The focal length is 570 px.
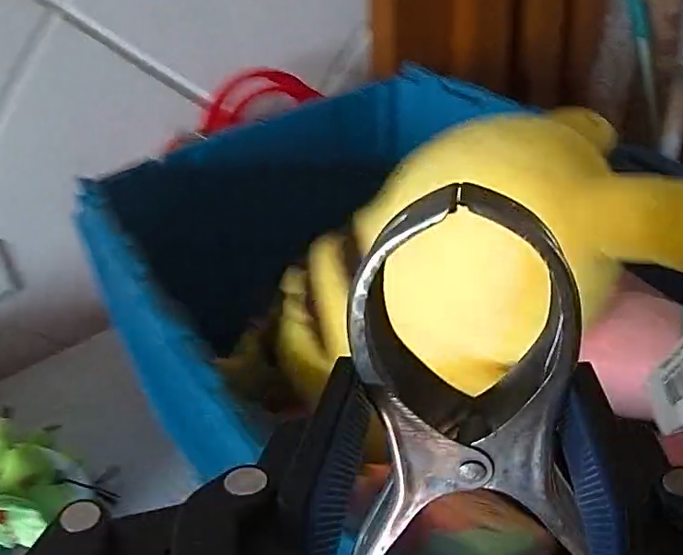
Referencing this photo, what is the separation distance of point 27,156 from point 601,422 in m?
0.745

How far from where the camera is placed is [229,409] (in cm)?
26.1

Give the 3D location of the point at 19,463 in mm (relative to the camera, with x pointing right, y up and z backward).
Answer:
(-310, -175, -451)

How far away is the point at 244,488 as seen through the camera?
81mm

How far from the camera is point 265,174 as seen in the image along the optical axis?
23.21 inches

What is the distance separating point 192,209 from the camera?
556 millimetres

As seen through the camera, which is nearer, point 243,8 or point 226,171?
point 226,171

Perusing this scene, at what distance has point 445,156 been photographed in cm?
27.7

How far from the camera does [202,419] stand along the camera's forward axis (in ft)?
0.895

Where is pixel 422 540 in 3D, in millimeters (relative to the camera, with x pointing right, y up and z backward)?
(31, -118, -232)

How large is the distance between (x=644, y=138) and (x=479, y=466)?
126.1cm

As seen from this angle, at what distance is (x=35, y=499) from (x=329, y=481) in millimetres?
484

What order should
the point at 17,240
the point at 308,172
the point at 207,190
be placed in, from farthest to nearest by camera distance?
the point at 17,240 → the point at 308,172 → the point at 207,190

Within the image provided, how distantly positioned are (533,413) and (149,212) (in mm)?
493

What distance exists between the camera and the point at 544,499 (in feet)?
0.365

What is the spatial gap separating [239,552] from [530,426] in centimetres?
6.2

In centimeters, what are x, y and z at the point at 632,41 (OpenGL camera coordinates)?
(59.1, 49.1, -98.7)

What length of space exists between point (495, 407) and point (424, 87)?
0.563 m

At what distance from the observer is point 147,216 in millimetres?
532

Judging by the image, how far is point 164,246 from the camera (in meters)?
0.554

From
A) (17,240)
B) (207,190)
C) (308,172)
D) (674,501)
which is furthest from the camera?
(17,240)

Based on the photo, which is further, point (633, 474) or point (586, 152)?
point (586, 152)

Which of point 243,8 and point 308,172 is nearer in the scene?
point 308,172
